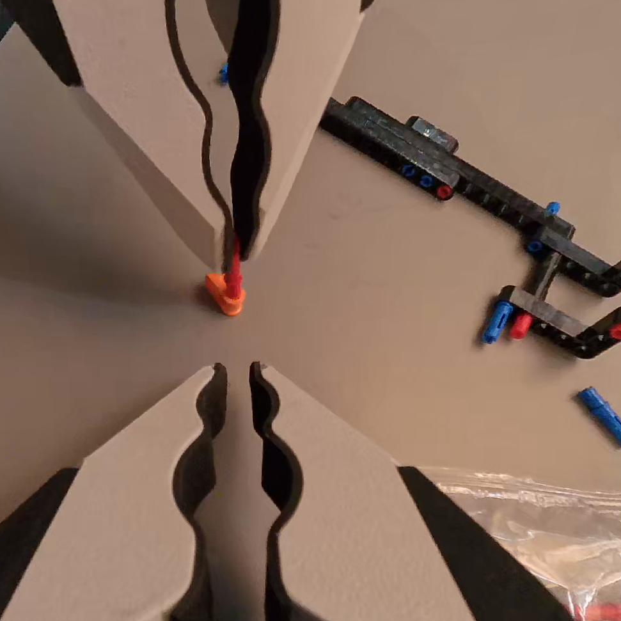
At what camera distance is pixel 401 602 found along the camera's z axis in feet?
0.215

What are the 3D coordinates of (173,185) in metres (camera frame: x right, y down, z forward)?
(-0.032, -0.026, 0.122)

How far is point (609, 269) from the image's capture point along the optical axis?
21.8cm

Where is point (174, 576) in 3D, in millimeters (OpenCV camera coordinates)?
(-19, 38, 65)

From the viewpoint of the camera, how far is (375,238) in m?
0.208

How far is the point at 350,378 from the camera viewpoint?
175mm

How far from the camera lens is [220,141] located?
0.207 meters

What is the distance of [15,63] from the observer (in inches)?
7.94

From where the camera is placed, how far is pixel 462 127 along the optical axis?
25.0 cm

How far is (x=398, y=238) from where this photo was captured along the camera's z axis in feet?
0.692

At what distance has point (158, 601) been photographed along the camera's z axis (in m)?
0.061

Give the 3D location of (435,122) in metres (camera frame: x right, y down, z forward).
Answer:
(0.048, -0.073, 0.246)
